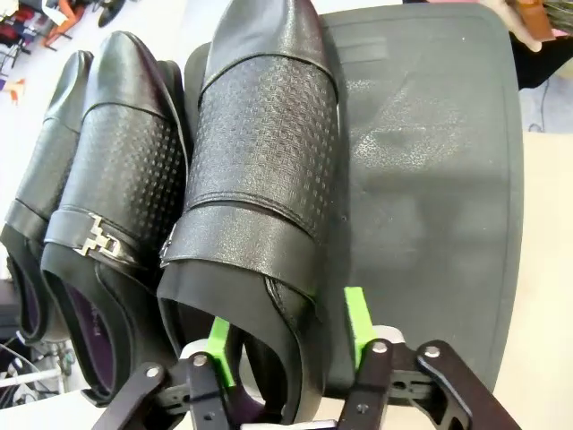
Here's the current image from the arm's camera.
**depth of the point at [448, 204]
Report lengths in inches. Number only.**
6.4

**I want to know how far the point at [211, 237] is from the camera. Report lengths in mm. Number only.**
120

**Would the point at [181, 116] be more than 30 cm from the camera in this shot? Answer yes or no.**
no

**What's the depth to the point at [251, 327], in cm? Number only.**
10.1

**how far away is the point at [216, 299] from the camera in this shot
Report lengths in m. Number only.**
0.106

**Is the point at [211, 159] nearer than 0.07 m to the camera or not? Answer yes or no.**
no

